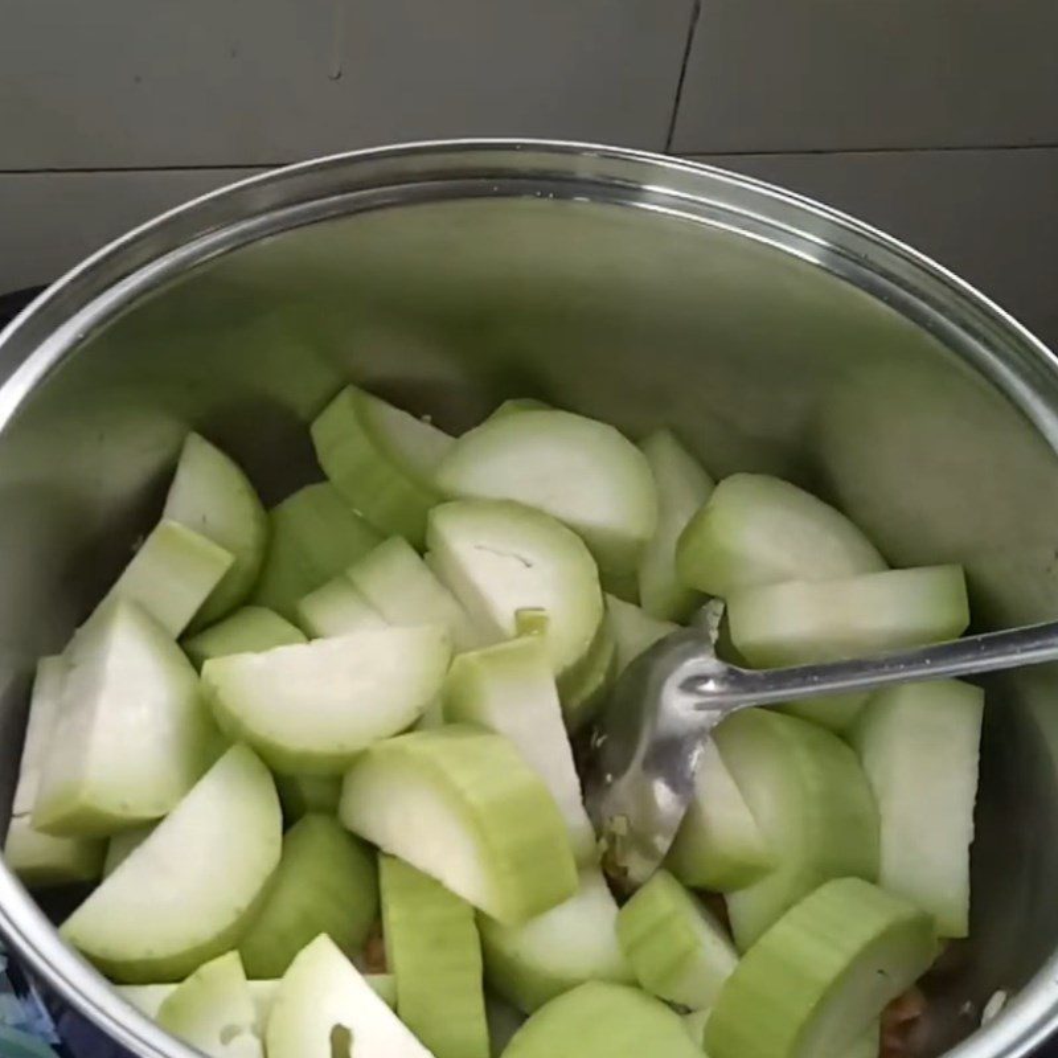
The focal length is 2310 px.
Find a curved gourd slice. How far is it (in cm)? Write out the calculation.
Location: (327, 693)
Edge pixels: (216, 717), (446, 667)
Span in pixels = √((446 − 216)² + (717 − 667)²) = 235 px
Physical span ≈ 6.0 cm
Distance from the camera = focal length × physical span / span in pixels = 2310 × 6.0 / 235 = 59.0 cm
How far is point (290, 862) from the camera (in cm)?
59.1
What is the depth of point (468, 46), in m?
0.67
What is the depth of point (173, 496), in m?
0.64
